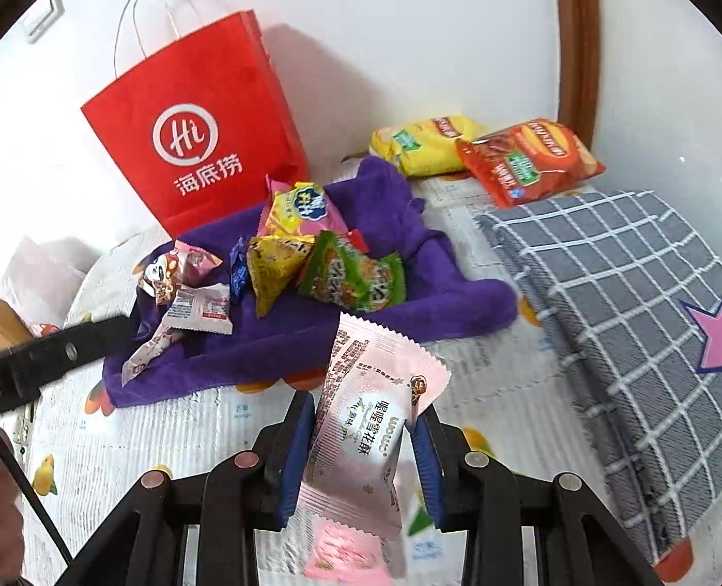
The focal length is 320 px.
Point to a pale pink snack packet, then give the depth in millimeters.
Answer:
[373,422], 94 millimeters

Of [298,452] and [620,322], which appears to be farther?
[620,322]

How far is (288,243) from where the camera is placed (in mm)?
293

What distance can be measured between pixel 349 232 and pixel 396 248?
0.165 feet

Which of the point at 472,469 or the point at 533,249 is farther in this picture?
the point at 533,249

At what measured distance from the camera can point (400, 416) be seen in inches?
3.71

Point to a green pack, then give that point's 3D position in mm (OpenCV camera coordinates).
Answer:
(355, 280), at (-4, -10, 243)

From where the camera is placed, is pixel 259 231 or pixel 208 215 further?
pixel 208 215

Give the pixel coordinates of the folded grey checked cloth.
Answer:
(629, 298)

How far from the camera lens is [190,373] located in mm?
231

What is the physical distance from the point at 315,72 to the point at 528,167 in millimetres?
318

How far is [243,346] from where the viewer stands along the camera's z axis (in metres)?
0.227

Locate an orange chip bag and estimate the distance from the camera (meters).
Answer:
(528, 161), 0.309 meters

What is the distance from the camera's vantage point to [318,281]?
270 mm

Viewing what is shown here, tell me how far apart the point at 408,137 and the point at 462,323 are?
269mm

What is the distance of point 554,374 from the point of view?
0.645 feet

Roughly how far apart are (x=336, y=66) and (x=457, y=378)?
43.7cm

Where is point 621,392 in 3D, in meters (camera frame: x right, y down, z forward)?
(0.167, 0.059, 0.145)

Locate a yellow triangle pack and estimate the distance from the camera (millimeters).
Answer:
[275, 267], 271 millimeters

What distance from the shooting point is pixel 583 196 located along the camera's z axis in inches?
11.00

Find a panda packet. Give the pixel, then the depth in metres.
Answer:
[164, 272], 0.297 metres

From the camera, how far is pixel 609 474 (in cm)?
13.4

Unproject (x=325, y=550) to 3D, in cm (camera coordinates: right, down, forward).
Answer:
(-2.1, 15.0, 14.1)
